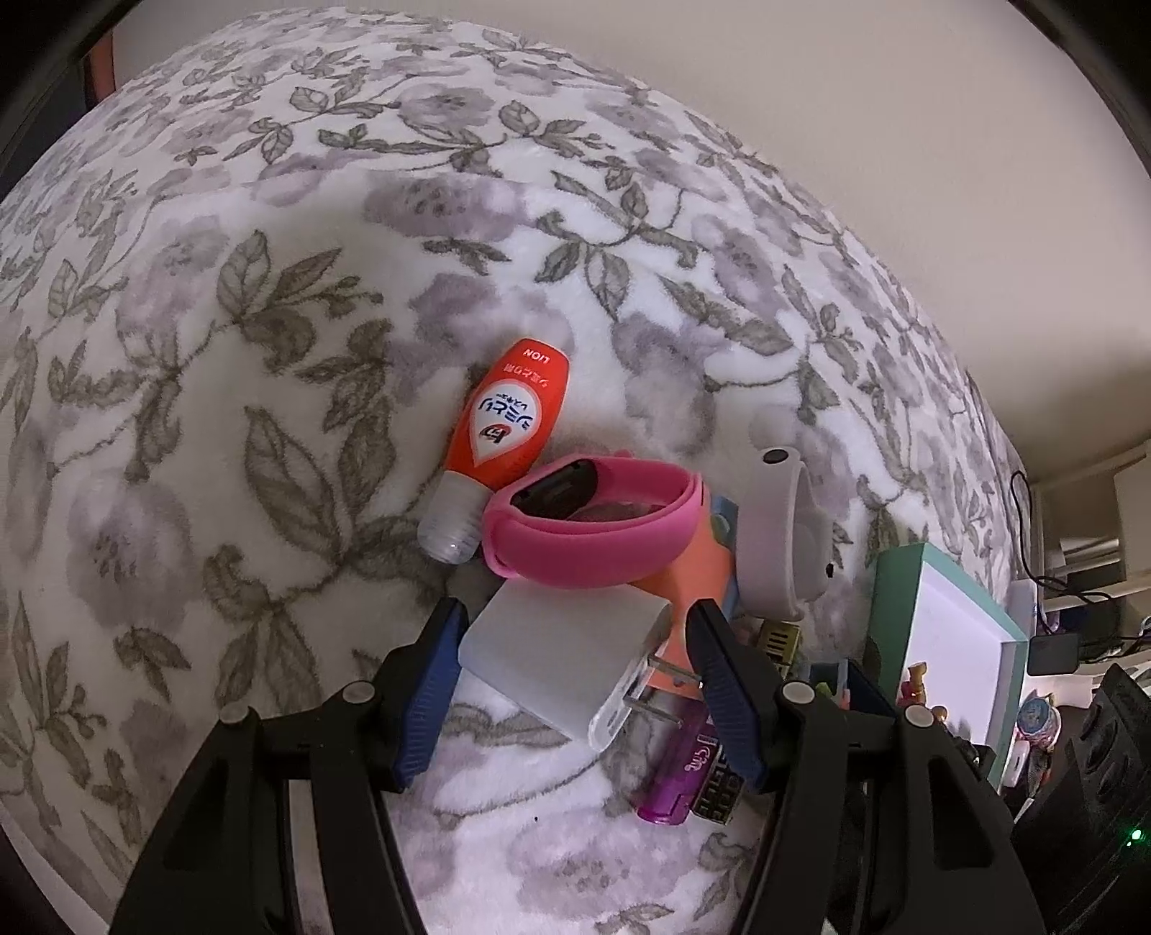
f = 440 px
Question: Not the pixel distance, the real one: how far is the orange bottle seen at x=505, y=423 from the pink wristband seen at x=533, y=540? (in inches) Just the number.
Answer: 1.7

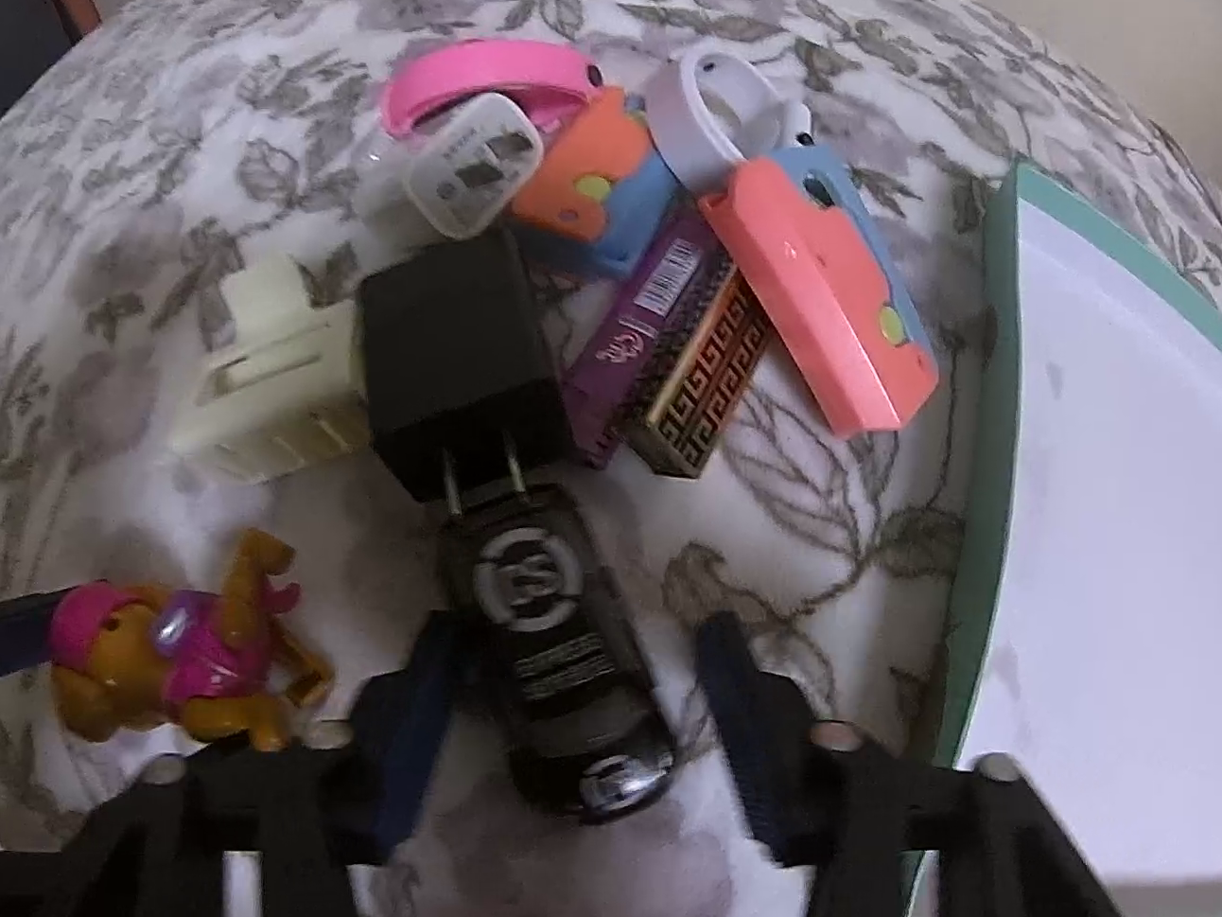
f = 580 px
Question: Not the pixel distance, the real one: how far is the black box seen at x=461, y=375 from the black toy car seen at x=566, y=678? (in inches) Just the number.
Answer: 2.3

